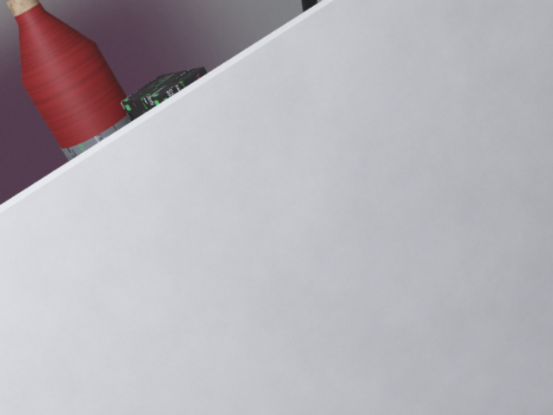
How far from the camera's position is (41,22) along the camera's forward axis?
3.579 ft

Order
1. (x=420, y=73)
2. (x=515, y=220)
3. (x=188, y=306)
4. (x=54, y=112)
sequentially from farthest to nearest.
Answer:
1. (x=54, y=112)
2. (x=515, y=220)
3. (x=420, y=73)
4. (x=188, y=306)

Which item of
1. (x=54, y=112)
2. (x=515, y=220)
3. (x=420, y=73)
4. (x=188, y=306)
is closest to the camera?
(x=188, y=306)

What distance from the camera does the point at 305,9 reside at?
4.800 ft

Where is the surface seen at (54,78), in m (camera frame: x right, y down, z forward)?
(-0.224, -0.130, 1.083)

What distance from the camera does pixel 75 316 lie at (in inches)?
27.14

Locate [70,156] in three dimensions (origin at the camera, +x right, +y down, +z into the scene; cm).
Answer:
(-21.6, -5.4, 112.8)

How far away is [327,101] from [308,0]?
760 mm

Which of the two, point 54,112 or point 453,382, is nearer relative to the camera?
point 453,382

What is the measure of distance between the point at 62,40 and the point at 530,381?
570 mm

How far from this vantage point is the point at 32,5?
1090 millimetres

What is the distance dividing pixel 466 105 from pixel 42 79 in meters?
0.47

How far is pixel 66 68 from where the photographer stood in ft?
3.55

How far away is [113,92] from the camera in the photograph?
43.88 inches

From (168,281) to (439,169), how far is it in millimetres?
223

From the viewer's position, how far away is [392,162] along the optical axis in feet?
2.55

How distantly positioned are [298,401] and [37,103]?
1.625ft

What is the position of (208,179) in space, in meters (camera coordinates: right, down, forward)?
(-0.045, -0.019, 0.718)

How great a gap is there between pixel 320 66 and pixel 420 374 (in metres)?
0.24

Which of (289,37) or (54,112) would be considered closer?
(289,37)

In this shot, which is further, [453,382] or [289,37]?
[453,382]

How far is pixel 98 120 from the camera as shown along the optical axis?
3.619 ft

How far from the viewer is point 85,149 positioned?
3.647 feet
